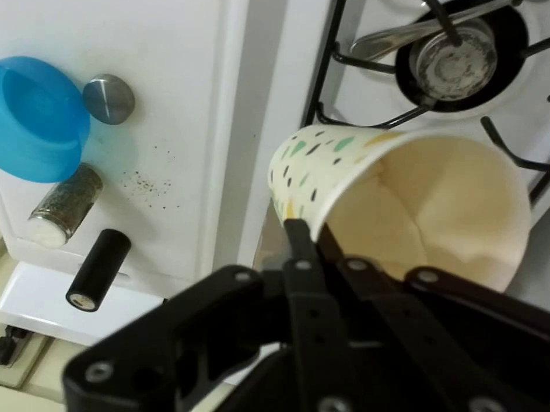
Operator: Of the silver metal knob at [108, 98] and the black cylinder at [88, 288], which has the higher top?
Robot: The black cylinder.
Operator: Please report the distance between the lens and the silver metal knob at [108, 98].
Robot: 38.0 cm.
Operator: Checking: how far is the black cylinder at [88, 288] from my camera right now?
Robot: 45.8 cm.
